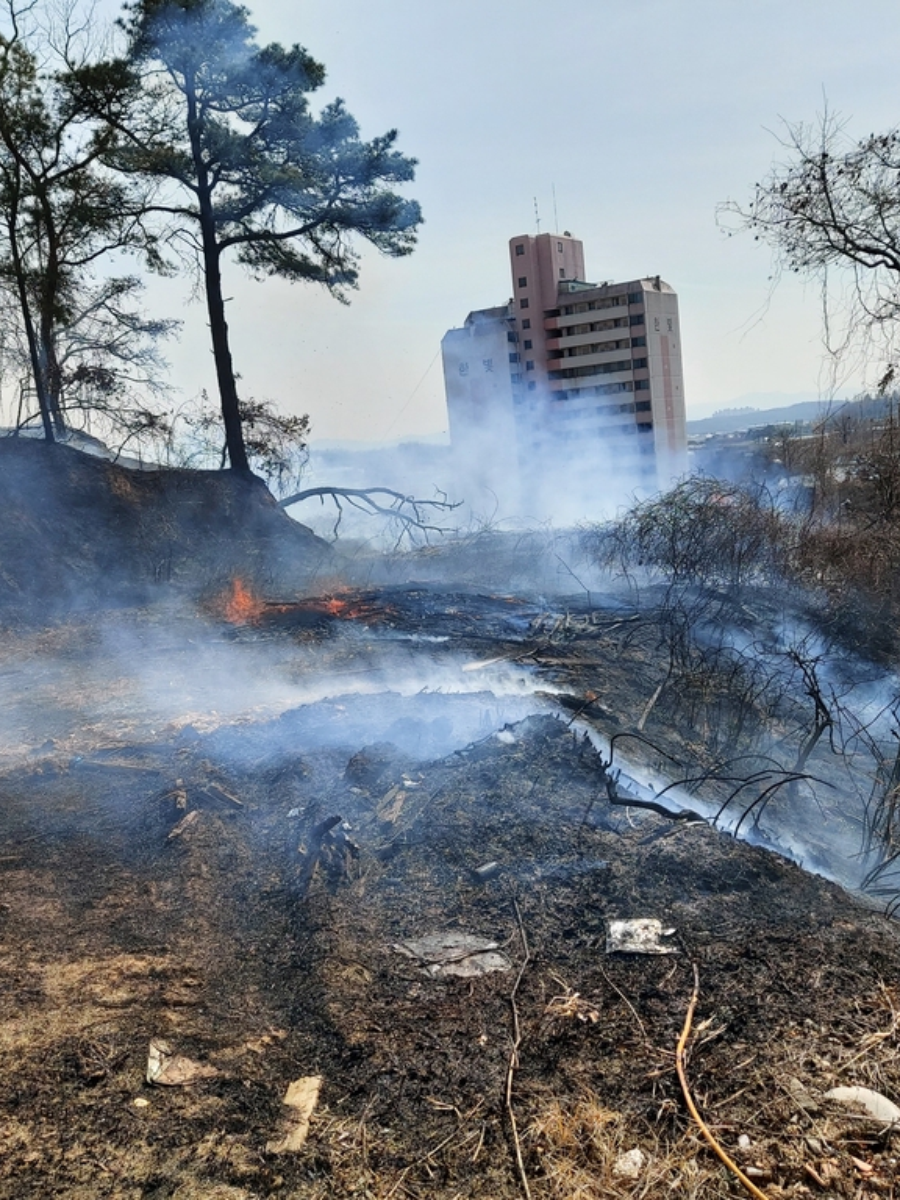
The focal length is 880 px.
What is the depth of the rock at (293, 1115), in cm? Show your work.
Edge pixels: (308, 1075), (282, 1154)
Actual size ≈ 31.3 cm
Size in the image = √((308 − 282)² + (1154 − 1075)²) = 83 px
Depth = focal length × actual size ÷ size in the image = 880 × 31.3 ÷ 83 = 331.9 cm
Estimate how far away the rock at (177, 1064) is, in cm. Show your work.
Edge pixels: (147, 1062), (218, 1071)
Actual size ≈ 29.1 cm
Size in the image = √((218 − 147)² + (1071 − 1062)²) = 72 px
Depth = focal length × actual size ÷ size in the image = 880 × 29.1 ÷ 72 = 355.7 cm
